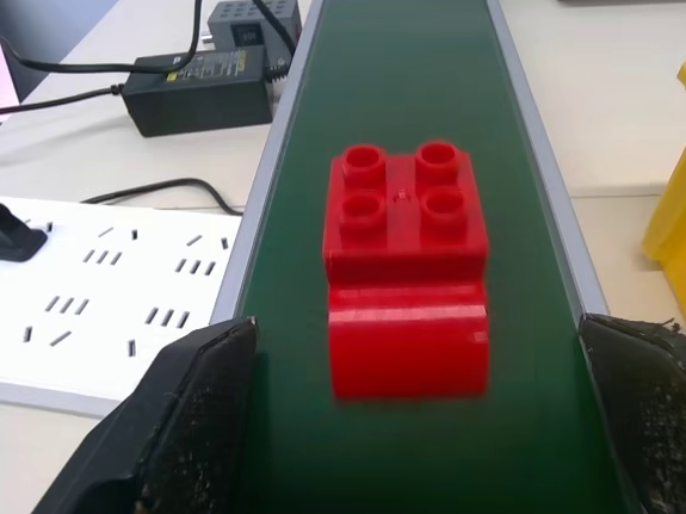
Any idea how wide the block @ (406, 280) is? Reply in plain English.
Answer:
My estimate is 3.2cm.
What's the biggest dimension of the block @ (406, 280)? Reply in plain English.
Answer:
Roughly 5.5cm.
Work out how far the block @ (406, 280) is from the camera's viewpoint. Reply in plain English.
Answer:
That's 9.7cm.
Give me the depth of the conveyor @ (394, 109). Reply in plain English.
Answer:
Roughly 17.6cm.
